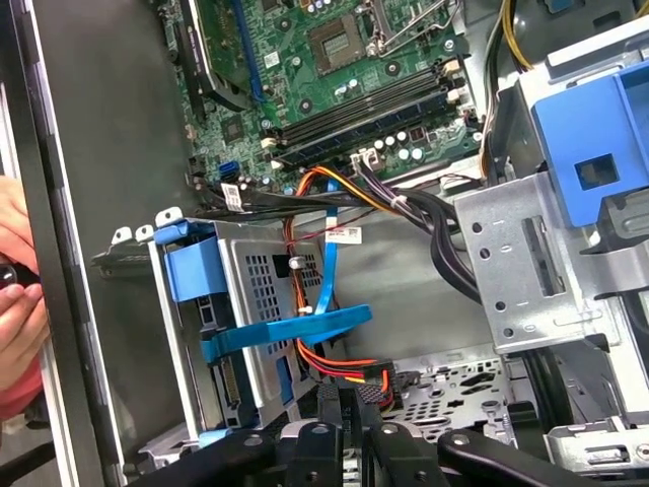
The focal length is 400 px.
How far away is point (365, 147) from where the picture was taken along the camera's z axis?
0.310m

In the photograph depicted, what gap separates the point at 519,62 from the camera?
0.835ft

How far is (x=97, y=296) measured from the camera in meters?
0.249

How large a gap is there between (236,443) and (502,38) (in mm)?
303

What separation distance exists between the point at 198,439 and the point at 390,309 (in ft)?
0.586

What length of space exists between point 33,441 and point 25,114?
0.990 m

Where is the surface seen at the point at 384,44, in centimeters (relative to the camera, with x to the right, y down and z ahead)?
(4.7, -15.4, 30.2)

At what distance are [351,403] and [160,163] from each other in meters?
0.263

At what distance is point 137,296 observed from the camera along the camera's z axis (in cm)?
27.5

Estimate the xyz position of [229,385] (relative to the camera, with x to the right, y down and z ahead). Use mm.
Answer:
(-47, 69, 203)

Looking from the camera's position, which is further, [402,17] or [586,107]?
[402,17]

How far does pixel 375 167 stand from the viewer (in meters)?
0.300

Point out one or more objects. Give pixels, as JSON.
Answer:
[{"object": "blue ribbon cable", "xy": [303, 327]}, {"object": "red-orange cable plug", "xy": [367, 377]}]

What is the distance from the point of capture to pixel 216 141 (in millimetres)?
365

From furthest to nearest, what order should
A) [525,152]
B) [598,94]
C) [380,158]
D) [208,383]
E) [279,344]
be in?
[380,158]
[279,344]
[208,383]
[525,152]
[598,94]

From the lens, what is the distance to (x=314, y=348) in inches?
10.58

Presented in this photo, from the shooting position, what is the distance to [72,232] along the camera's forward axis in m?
0.220
